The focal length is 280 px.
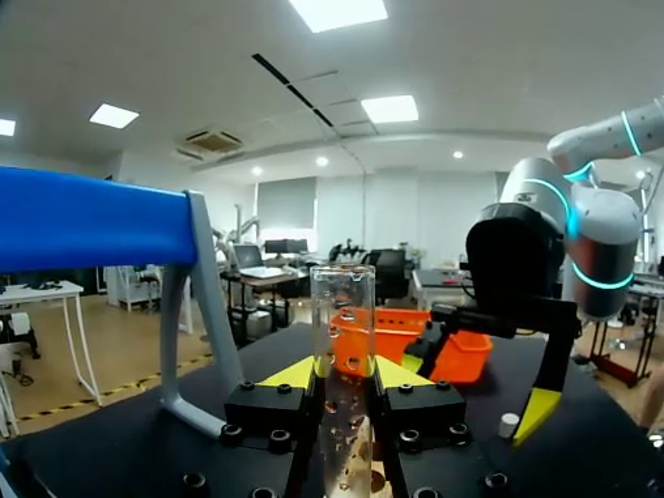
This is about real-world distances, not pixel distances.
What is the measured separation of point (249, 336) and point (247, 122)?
2672 millimetres

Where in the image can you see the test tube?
(343, 322)

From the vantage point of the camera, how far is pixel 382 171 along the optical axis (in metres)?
5.25

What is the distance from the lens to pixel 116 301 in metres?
3.47

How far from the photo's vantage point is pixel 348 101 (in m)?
2.83

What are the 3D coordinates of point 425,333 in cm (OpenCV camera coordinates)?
(7.7, 7.0, 21.3)

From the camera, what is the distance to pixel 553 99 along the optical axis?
1.95 metres

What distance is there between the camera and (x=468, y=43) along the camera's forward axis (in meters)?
1.58

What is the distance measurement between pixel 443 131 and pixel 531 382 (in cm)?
376.1

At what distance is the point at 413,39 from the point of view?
1.69 meters

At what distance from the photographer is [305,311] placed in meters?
3.89

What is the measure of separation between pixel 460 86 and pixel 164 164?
15.573 ft

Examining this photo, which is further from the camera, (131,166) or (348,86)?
(131,166)

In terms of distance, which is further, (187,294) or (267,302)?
(267,302)

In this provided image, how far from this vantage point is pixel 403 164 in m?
4.79

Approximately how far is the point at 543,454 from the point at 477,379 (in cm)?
21.5

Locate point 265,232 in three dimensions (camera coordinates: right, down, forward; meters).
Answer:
(-1.494, -0.386, 6.175)

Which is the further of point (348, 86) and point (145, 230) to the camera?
point (348, 86)
